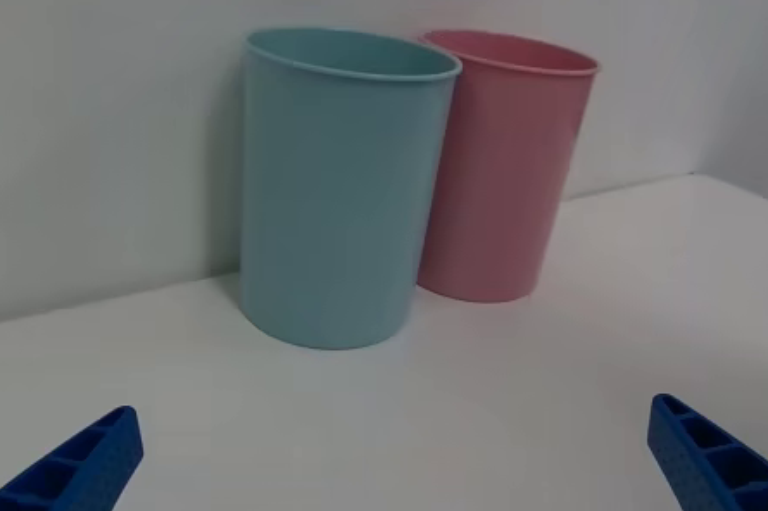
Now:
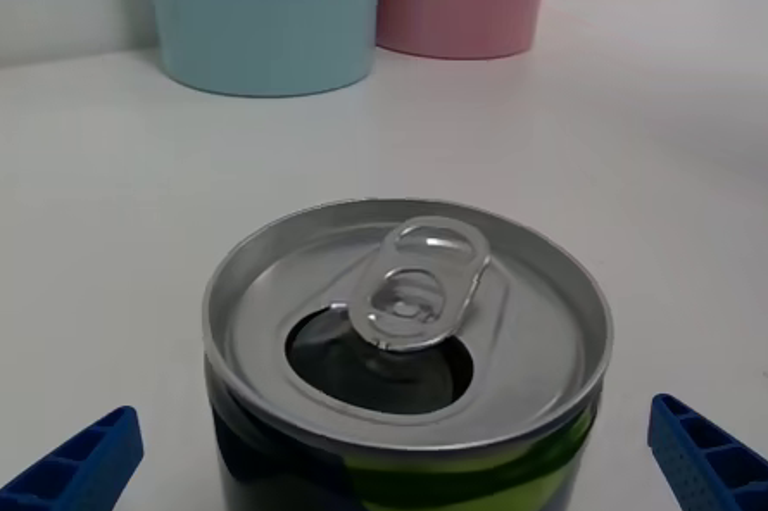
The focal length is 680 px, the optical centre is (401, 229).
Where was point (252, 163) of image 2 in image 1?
[329, 435]
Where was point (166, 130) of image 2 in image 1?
[256, 390]
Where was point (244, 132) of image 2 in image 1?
[317, 395]
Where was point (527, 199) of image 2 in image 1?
[540, 488]
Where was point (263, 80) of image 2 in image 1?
[329, 339]
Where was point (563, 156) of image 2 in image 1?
[567, 435]
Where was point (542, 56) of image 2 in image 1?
[547, 300]
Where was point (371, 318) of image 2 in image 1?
out of view
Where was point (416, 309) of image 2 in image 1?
out of view
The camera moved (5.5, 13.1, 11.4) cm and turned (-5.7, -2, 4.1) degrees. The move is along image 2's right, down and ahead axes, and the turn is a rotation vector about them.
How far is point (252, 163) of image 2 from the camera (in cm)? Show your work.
Match in image 1: (329, 435)
Lens distortion: small
With the camera's turn undone = (329, 435) rotated by (5.7, 2, -4.1) degrees = (367, 366)
Disparity in y = 366 - 163 = 203 px
Pixels from centre = 366 - 229 = 137 px
Depth = (focal length * move down - pixels from centre * move ahead) / disparity = (680 * 13.1 - 137 * 11.4) / 203 = (8908 - 1561.8) / 203 = 7346.2 / 203 = 36.2 cm
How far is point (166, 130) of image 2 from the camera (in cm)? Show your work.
Match in image 1: (256, 390)
Lens distortion: small
With the camera's turn undone = (256, 390) rotated by (5.7, 2, -4.1) degrees = (292, 328)
Disparity in y = 328 - 130 = 198 px
Pixels from centre = 328 - 229 = 99 px
Depth = (focal length * move down - pixels from centre * move ahead) / disparity = (680 * 13.1 - 99 * 11.4) / 198 = (8908 - 1128.6) / 198 = 7779.4 / 198 = 39.3 cm
